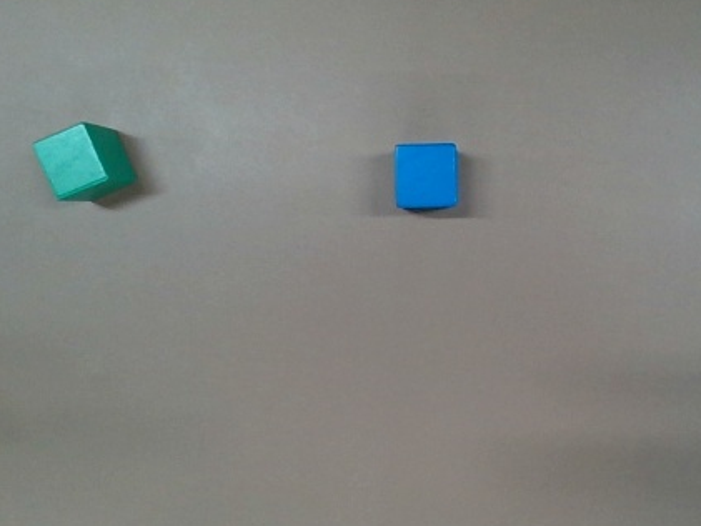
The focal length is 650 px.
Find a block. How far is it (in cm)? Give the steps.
Position in the image: (85, 163)
Opposite edges: (49, 177), (122, 147)
Apparent size = √((122 − 49)² + (177 − 147)²) = 79 px
True size ≈ 6.4 cm
Depth = focal length × true size / apparent size = 650 × 6.4 / 79 = 52.7 cm
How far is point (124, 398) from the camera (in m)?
0.606
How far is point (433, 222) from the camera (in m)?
0.569
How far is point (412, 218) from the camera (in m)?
0.569
